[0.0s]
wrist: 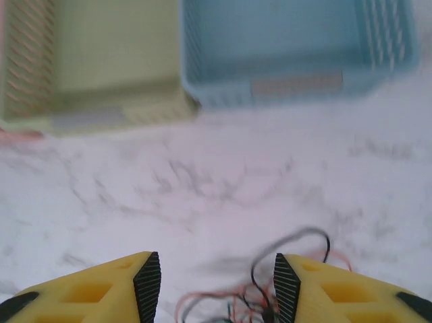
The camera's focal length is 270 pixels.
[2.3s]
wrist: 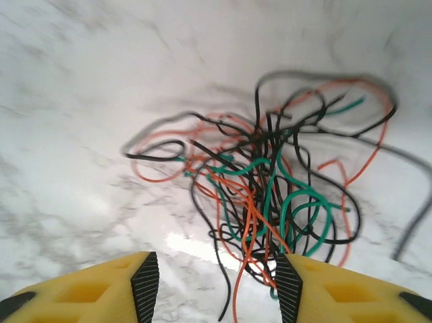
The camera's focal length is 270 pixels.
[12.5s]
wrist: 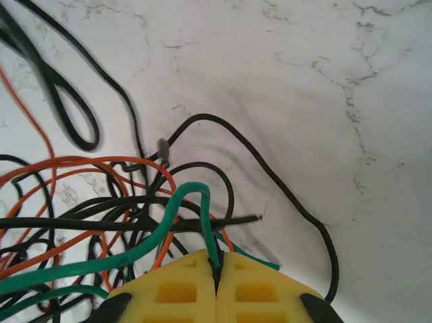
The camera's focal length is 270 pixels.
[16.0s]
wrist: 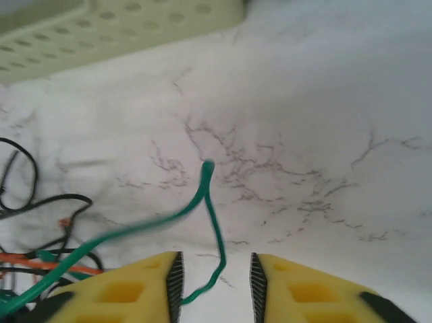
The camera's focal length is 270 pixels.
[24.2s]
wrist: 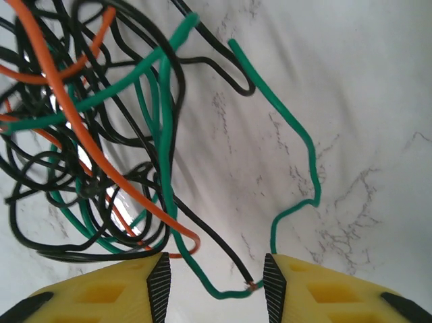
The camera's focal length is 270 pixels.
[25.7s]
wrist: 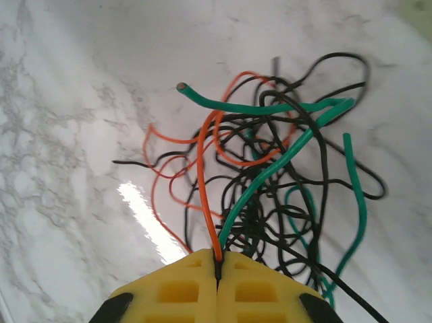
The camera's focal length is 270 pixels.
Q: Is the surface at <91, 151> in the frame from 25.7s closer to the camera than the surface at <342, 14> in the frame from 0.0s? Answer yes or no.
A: Yes.
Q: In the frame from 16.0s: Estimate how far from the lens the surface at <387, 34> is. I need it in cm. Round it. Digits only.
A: 12
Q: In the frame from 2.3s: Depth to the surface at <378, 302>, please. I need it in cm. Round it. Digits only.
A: 6
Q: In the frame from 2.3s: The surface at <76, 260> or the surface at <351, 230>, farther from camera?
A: surface at <76, 260>
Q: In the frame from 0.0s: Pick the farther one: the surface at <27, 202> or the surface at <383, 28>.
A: surface at <27, 202>
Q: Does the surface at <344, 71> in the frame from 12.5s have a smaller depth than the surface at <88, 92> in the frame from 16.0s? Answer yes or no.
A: Yes.
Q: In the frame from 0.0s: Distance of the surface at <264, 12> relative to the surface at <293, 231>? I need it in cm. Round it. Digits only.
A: 27
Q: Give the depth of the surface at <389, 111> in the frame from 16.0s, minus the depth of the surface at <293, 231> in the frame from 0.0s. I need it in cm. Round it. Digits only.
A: -18
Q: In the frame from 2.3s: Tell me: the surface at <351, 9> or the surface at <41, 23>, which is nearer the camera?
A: surface at <351, 9>
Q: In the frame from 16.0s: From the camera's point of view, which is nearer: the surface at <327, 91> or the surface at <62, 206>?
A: surface at <327, 91>
